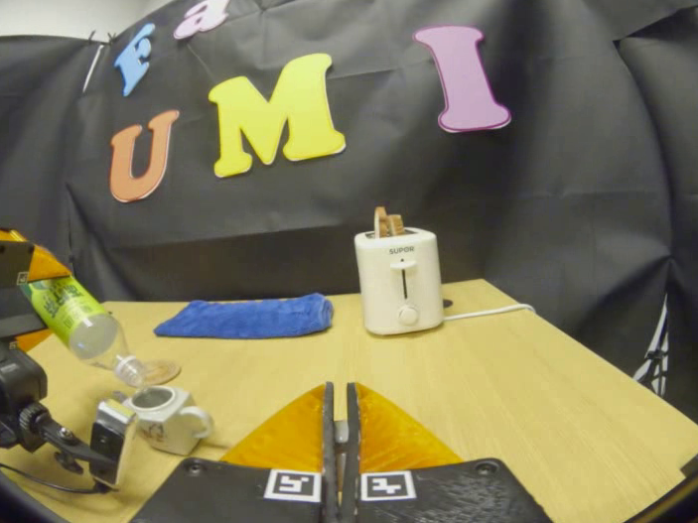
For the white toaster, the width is 11.9 centimetres.
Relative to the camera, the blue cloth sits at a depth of 56.7 centimetres.
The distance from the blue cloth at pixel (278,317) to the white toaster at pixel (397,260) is 26.6 centimetres.
